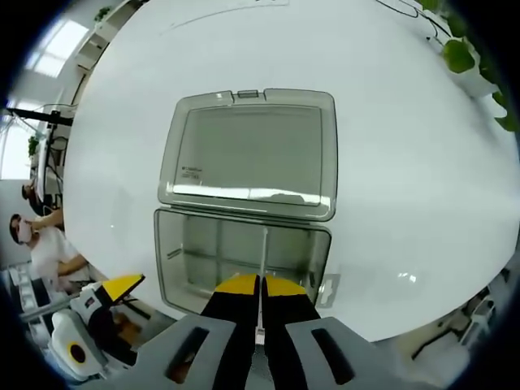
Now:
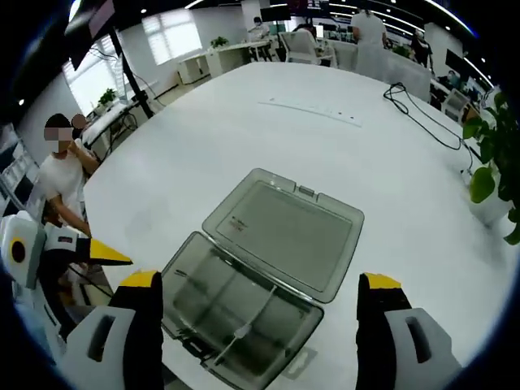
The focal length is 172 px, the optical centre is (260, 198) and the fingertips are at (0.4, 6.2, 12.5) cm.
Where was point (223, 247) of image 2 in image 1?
[191, 207]
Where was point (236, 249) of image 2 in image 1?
[204, 201]
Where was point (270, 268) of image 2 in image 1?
[250, 203]
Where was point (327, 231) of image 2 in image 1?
[294, 129]
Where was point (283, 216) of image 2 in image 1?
[234, 135]
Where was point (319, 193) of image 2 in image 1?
[265, 90]
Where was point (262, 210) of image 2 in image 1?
[209, 141]
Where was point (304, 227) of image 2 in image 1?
[264, 136]
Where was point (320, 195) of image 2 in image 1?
[267, 91]
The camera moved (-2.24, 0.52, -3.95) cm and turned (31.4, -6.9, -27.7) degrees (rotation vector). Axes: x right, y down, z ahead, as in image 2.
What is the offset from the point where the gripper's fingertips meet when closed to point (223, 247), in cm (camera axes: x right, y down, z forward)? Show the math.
Match in image 1: (191, 207)
Lens distortion: small
Without the rotation = (191, 207) rotated by (-31.4, 6.9, 27.7) degrees = (186, 273)
Shift in x = 186 - 223 = -37 px
Pixels from centre = 186 - 260 = -74 px
Depth = (focal length * move right - pixels from centre * move ahead) / shift = (172 * (-2.24) - (-74) * (-3.95)) / (-37) = (-385.28 - 292.3) / (-37) = -677.58 / (-37) = 18.3 cm
Right of the camera ~ -4.2 cm
Down from the camera ~ 5.4 cm
Offset = (right, down, depth) - fingertips = (-4.2, 5.4, 18.3) - (0.4, 6.2, 12.5) = (-4.6, -0.8, 5.8) cm
Between the fingers? no
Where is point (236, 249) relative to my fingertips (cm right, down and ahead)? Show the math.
Match in image 1: (204, 201)
Lens distortion: small
Without the rotation = (204, 201) rotated by (-31.4, 6.9, 27.7) degrees = (202, 274)
Shift in x = 202 - 236 = -34 px
Pixels from centre = 202 - 260 = -58 px
Depth = (focal length * move right - pixels from centre * move ahead) / shift = (172 * (-2.24) - (-58) * (-3.95)) / (-34) = (-385.28 - 229.1) / (-34) = -614.38 / (-34) = 18.1 cm
Right of the camera ~ -2.7 cm
Down from the camera ~ 5.5 cm
Offset = (right, down, depth) - fingertips = (-2.7, 5.5, 18.1) - (0.4, 6.2, 12.5) = (-3.1, -0.7, 5.6) cm
Between the fingers? no
